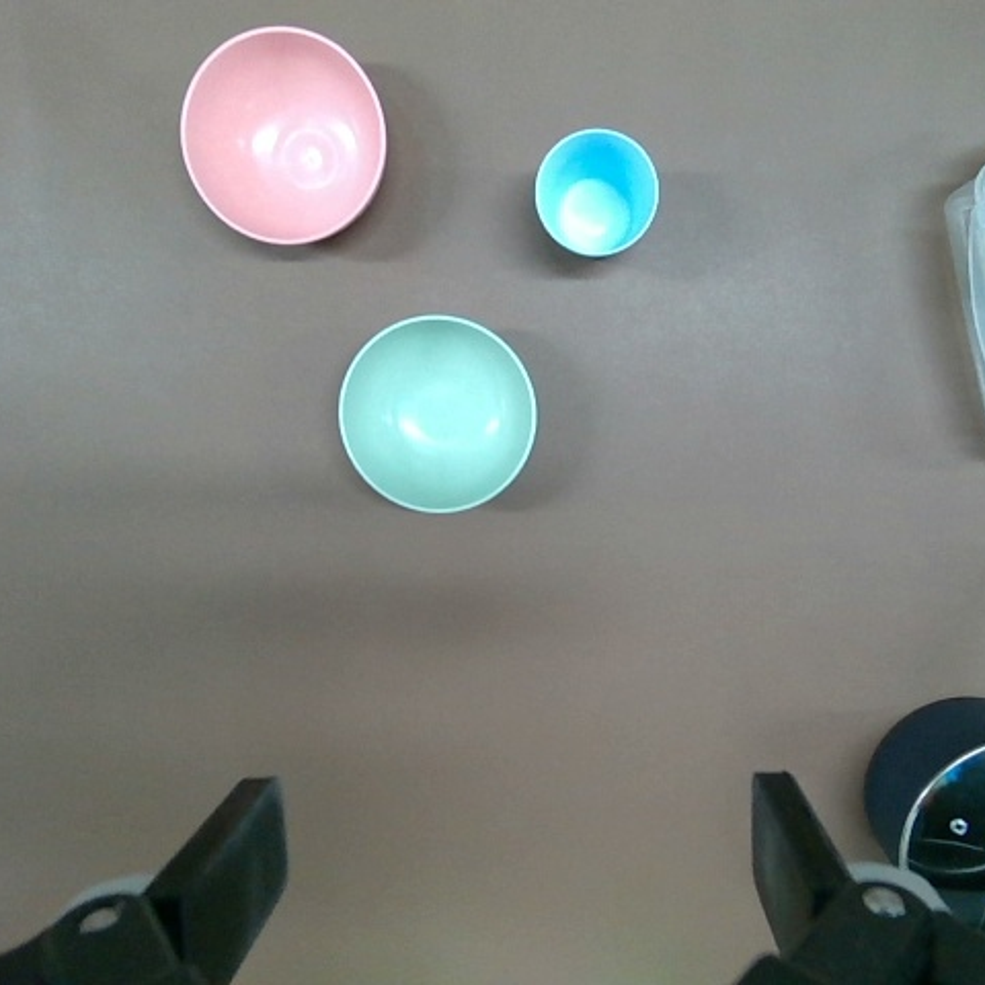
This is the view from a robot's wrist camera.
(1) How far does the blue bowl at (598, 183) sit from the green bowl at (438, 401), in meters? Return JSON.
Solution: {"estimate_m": 0.197}
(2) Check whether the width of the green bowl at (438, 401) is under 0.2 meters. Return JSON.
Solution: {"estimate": true}
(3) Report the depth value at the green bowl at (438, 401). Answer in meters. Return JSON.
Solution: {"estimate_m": 0.590}
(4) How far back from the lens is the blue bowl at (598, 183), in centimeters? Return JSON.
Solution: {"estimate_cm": 57.6}
